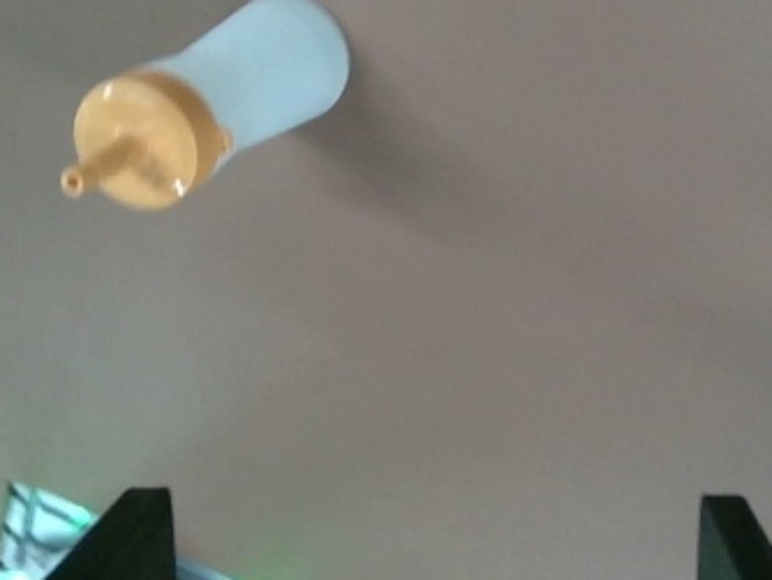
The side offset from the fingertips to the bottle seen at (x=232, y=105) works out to 101mm to the left.
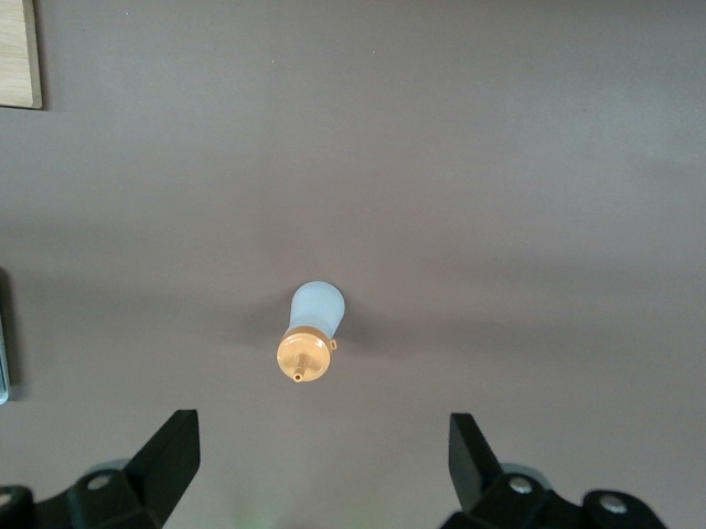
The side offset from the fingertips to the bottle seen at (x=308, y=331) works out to 34mm to the left.
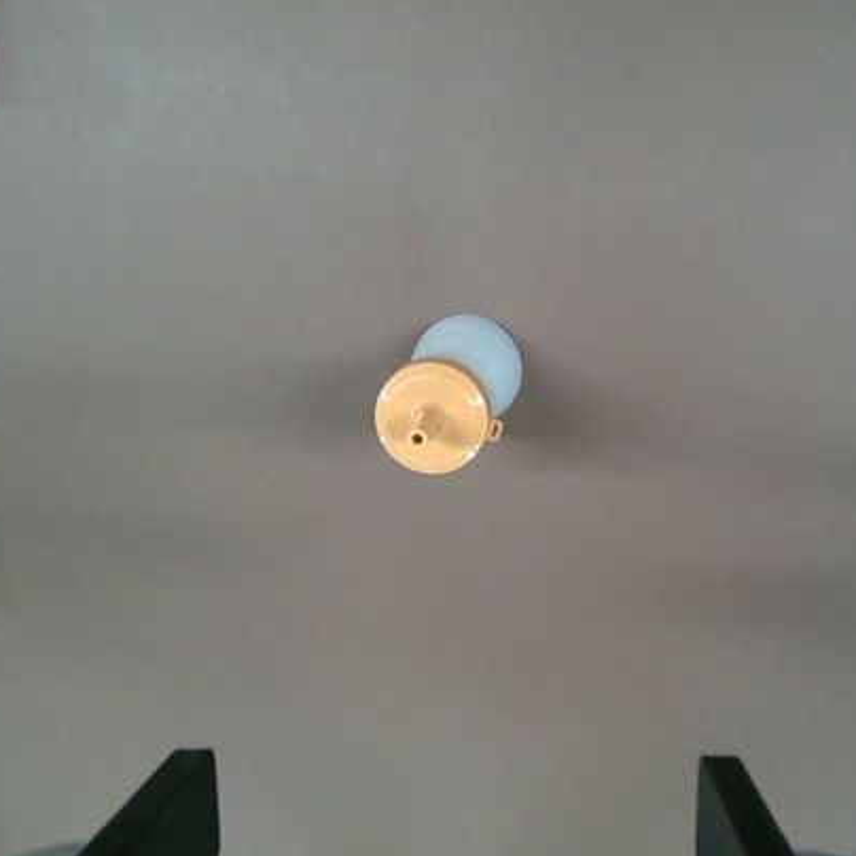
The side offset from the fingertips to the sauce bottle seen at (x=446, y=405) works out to 20mm to the left.
